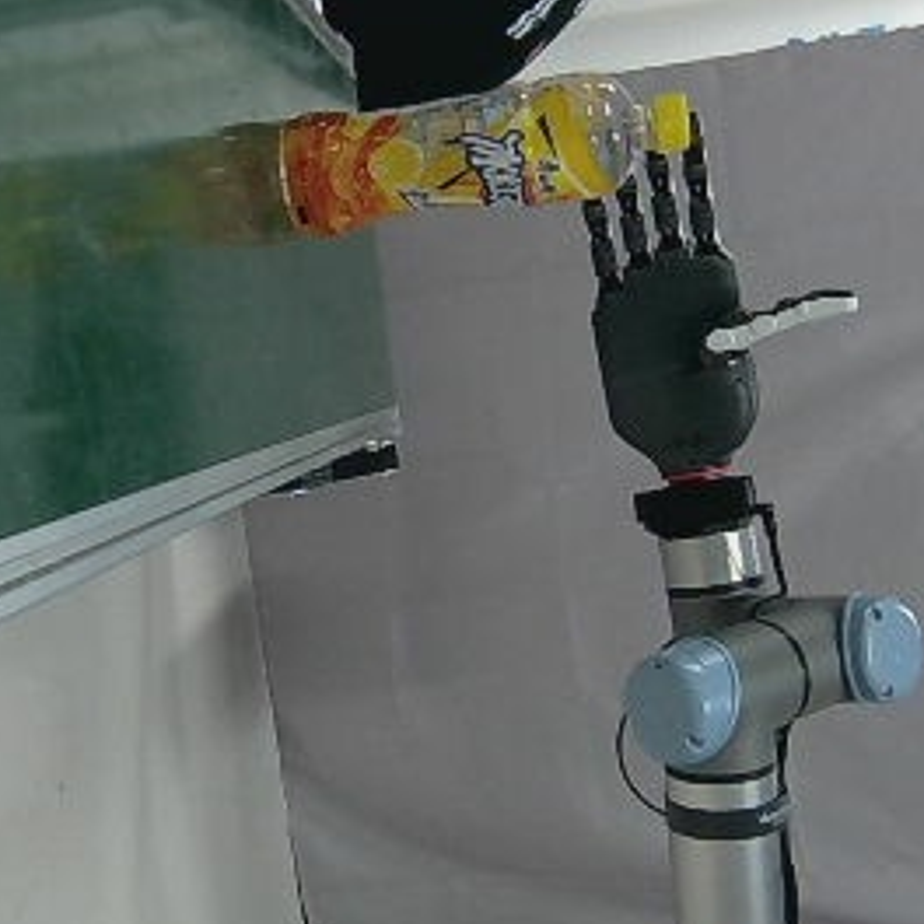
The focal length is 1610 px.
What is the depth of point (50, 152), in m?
0.47
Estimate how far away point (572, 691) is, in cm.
153.7
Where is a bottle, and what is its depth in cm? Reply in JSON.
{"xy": [533, 141], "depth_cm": 87.3}
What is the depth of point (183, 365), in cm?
59.3
